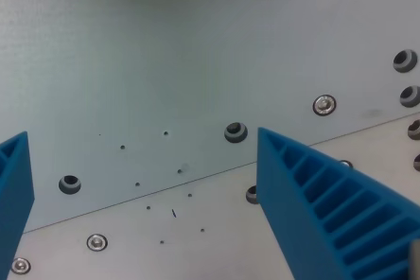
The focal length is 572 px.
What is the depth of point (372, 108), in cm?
49.0
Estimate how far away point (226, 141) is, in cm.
50.1
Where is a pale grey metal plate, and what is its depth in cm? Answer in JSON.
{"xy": [117, 39], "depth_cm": 45.6}
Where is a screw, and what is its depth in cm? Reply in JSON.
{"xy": [323, 104], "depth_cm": 48.7}
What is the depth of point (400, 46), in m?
0.467
